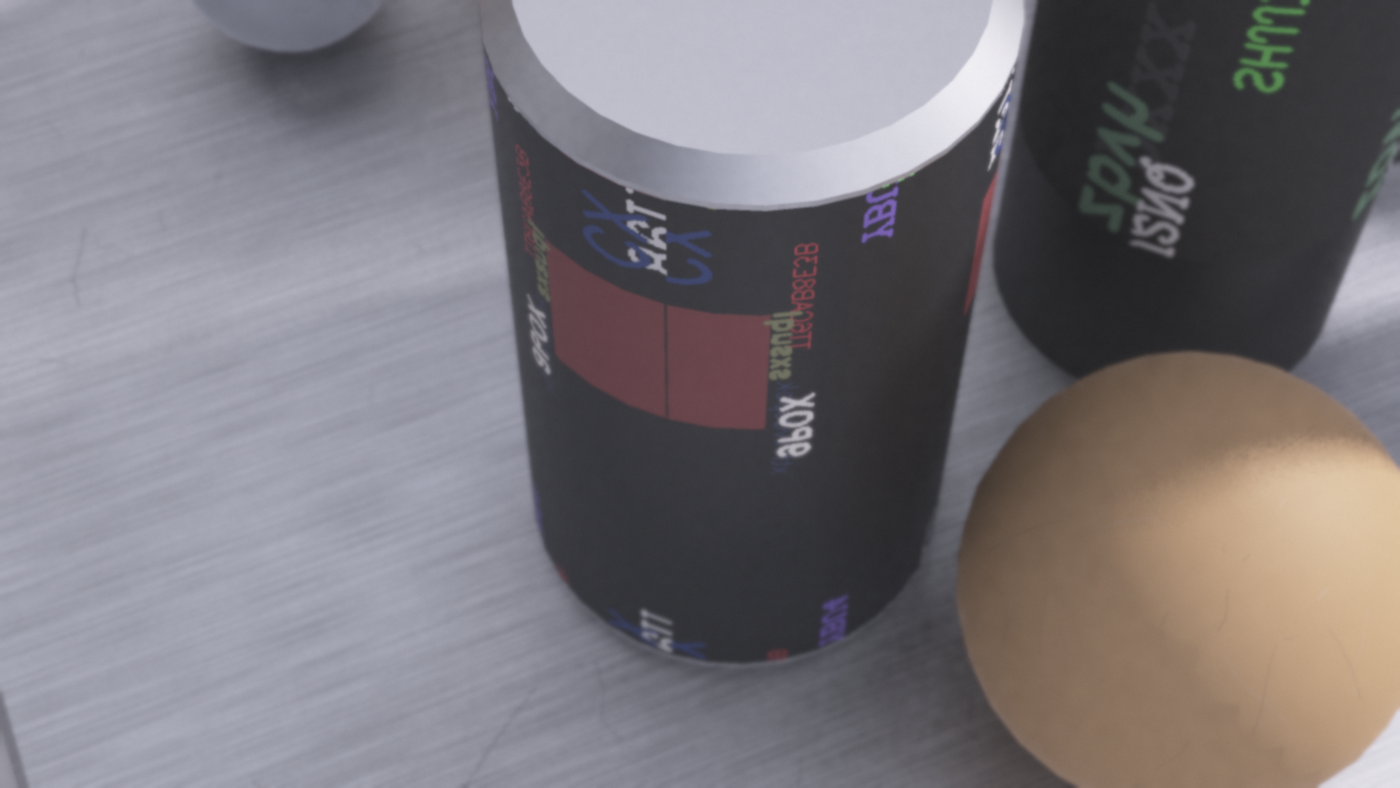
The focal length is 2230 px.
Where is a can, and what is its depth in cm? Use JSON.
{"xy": [743, 297], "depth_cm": 26.6}
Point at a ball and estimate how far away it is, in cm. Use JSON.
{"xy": [1187, 579], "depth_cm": 28.9}
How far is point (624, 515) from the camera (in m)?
0.317
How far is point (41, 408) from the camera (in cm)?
37.8
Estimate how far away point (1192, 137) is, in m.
0.324
